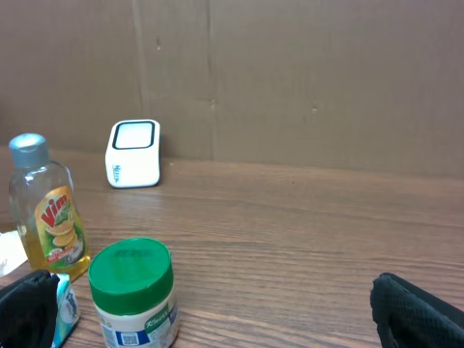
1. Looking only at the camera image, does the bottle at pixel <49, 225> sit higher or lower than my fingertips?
higher
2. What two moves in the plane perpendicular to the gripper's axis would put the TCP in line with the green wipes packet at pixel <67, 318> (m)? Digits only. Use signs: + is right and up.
-0.141, -0.165
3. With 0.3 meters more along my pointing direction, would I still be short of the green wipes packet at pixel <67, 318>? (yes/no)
no
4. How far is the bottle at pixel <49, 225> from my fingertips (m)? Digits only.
0.277
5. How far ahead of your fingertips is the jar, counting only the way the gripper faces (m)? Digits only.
0.119
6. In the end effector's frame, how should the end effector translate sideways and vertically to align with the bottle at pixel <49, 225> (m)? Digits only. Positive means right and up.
-0.174, -0.106
